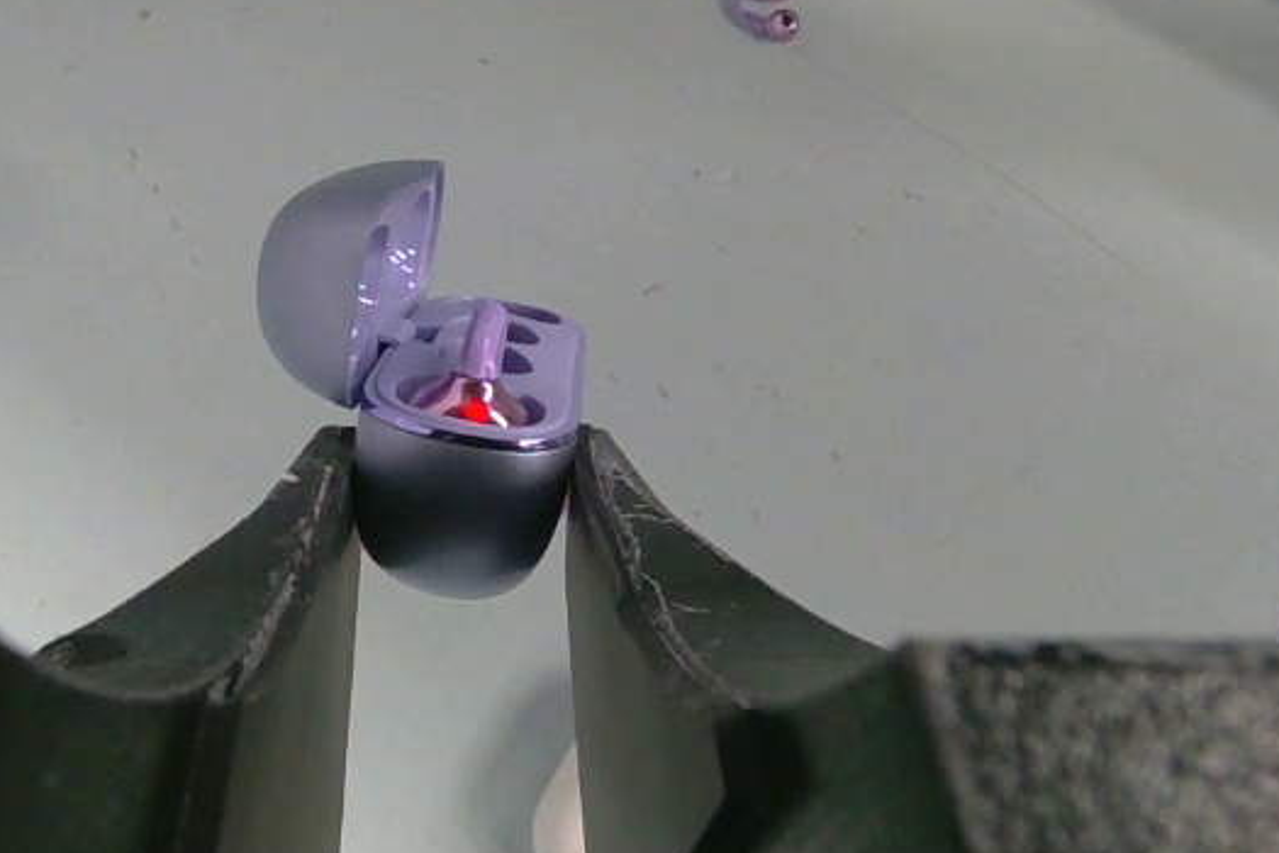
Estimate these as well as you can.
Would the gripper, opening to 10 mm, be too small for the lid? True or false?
True.

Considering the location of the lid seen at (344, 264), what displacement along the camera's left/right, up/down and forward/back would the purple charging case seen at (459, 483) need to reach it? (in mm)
14 mm left, 25 mm up, 7 mm forward.

